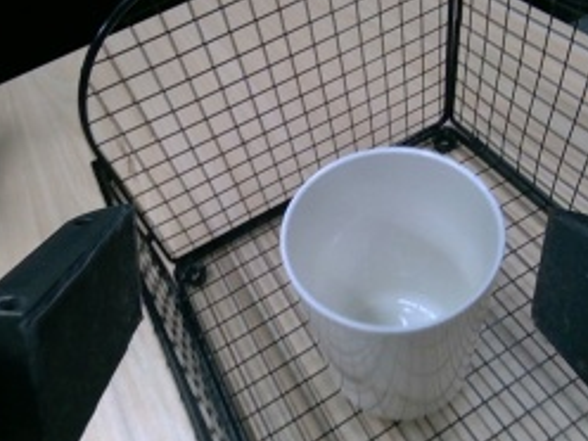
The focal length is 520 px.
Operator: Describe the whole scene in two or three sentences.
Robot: A plain white cup stands upright inside a black wire mesh basket. The basket rests on a light wood-grained surface, and two dark gripper fingers show at the left and right edges of the photo.
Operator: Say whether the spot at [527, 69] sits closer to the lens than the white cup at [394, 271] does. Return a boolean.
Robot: False
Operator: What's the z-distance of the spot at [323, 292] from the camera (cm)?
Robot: Approximately 21.6 cm.
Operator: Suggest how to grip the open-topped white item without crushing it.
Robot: Squeeze its sides gently
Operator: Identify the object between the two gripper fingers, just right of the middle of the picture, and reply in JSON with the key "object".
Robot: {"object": "white cup"}
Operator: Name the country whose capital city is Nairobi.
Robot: Kenya
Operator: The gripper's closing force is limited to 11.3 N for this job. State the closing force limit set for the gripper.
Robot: The closing force limit is 11.3 N.
